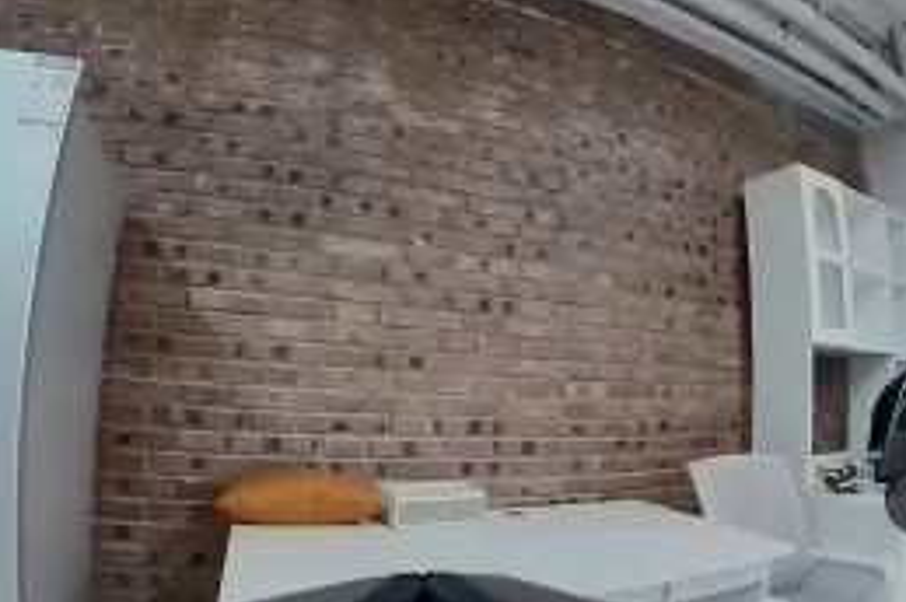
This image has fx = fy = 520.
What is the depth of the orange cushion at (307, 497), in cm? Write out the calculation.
Actual size ≈ 36.2 cm
Opposite edges: (218, 497), (379, 497)
Size in the image = 379 - 218 = 161 px
Distance from the camera = focal length · actual size / size in the image = 520 · 36.2 / 161 = 116.9 cm
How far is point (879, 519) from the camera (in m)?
1.304
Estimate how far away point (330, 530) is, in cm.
113.9
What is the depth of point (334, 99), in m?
1.431
